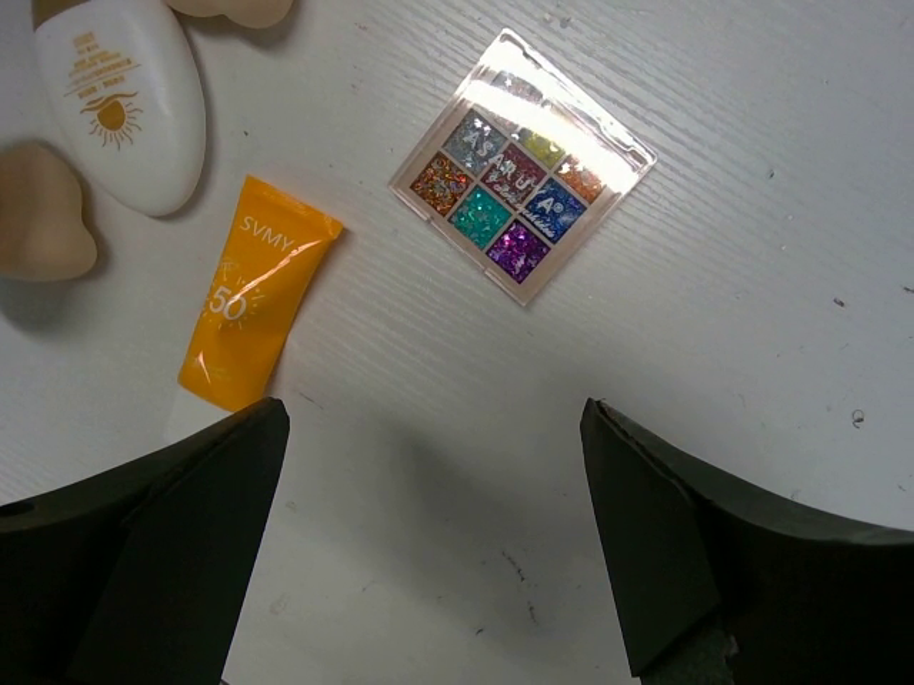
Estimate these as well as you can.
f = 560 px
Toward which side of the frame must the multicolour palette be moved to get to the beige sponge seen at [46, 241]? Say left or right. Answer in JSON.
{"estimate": "left"}

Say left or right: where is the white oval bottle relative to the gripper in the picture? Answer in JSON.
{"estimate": "left"}

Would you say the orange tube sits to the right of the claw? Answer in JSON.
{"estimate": false}

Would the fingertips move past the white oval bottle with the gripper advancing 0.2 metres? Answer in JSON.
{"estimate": true}

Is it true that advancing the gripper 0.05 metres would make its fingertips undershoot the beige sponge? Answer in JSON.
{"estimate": true}

